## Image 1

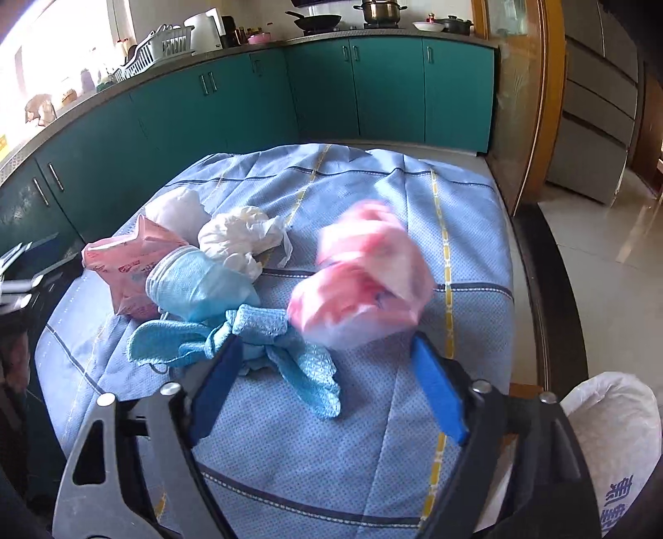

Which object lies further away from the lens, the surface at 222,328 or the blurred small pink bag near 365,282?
the surface at 222,328

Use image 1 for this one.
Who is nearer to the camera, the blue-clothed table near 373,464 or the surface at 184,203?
the blue-clothed table near 373,464

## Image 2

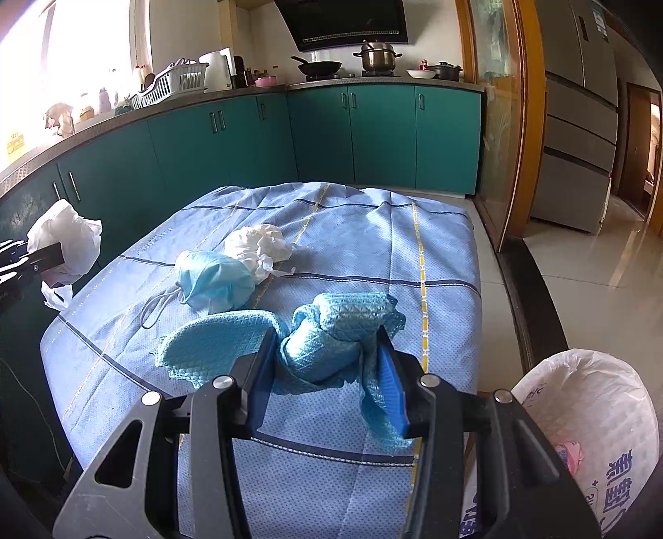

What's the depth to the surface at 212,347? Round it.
5in

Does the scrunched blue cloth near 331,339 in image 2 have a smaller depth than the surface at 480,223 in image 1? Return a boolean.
true

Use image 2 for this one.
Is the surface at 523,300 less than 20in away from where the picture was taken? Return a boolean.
false

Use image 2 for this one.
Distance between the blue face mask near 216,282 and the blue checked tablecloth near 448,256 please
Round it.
9in

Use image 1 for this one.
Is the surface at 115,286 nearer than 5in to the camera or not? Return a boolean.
false

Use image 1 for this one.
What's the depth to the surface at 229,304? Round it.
6in

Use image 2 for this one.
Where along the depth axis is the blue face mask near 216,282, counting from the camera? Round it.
8in

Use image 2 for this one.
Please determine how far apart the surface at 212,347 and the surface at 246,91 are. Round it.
55in

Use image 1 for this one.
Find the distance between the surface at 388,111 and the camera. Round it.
51in

